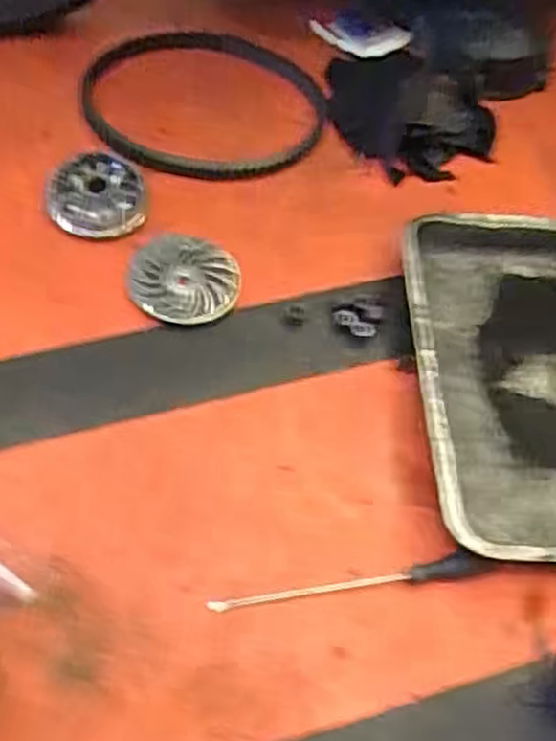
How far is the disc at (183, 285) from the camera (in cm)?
80.4
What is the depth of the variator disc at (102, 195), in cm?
86.6
